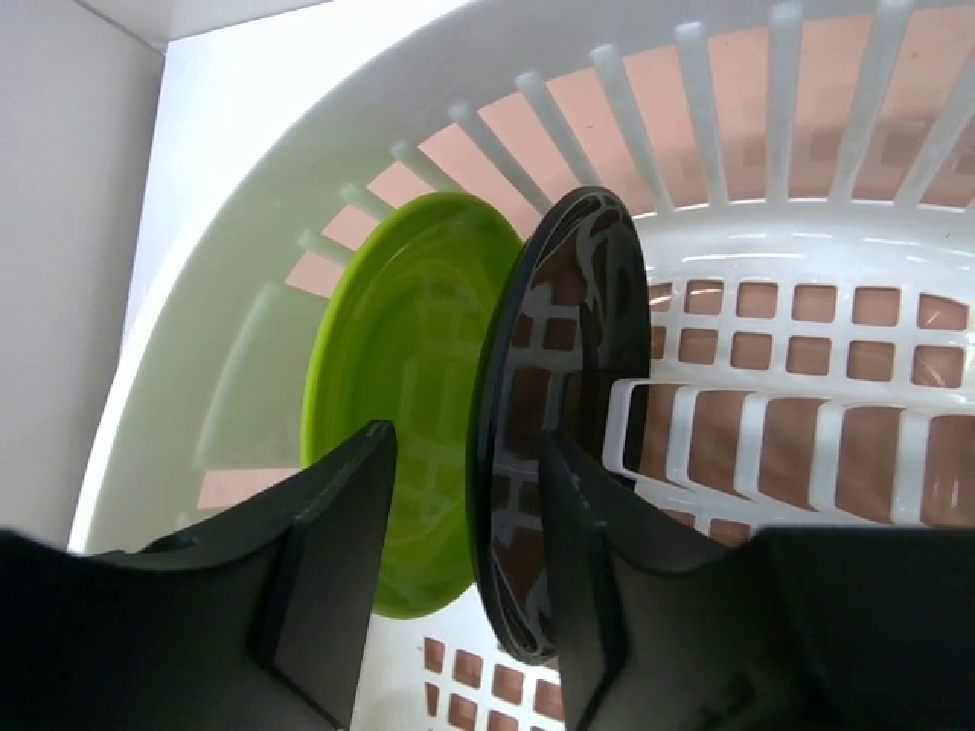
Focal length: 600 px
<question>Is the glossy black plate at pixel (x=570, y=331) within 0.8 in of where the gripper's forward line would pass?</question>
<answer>no</answer>
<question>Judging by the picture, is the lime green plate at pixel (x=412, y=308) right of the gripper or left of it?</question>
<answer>left</answer>
